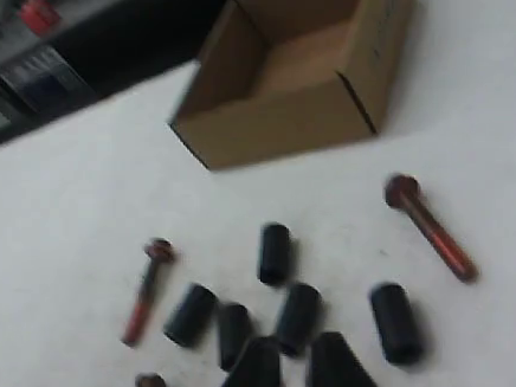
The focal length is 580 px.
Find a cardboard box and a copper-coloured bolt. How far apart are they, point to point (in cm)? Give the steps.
Cardboard box: at (301, 56), depth ≈ 48.2 cm
Copper-coloured bolt: at (159, 249), depth ≈ 40.3 cm
Gap across the image ≈ 18.5 cm
Depth gap = 48.2 - 40.3 = 7.9 cm
Distance = √(gap across the image² + depth gap²) = √(18.5² + 7.9²) = 20.1 cm
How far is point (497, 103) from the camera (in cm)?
34.3
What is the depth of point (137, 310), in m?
0.38
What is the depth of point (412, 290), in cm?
28.7
